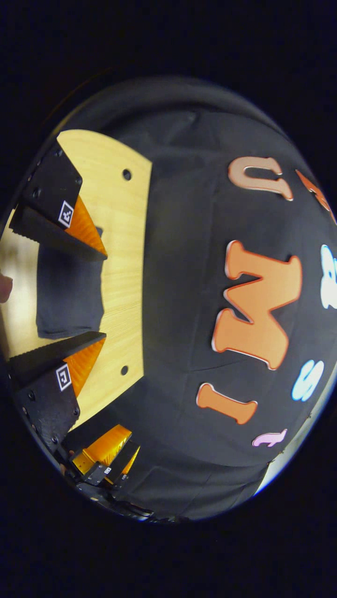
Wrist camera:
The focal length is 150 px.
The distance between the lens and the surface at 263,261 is 30.2 centimeters.
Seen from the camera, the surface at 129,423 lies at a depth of 69.6 centimeters.
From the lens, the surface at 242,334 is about 36.8 centimeters away.
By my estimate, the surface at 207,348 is 45.2 centimeters from the camera.
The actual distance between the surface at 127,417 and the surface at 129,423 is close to 5.7 centimeters.
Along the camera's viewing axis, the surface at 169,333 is 55.1 centimeters out.
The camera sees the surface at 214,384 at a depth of 41.7 centimeters.
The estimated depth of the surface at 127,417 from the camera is 73.8 centimeters.
